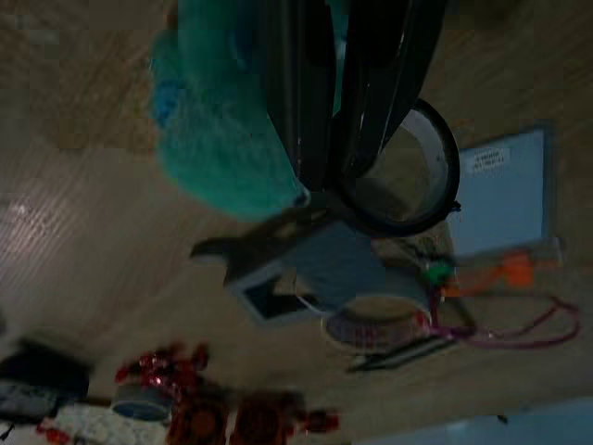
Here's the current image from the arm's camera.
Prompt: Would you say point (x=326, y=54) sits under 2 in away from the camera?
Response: No.

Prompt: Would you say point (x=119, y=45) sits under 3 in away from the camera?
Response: No.

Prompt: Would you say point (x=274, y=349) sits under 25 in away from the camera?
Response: Yes.

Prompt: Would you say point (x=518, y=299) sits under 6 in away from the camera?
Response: No.

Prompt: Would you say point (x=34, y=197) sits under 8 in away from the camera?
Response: No.

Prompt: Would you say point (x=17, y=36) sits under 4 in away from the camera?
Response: No.

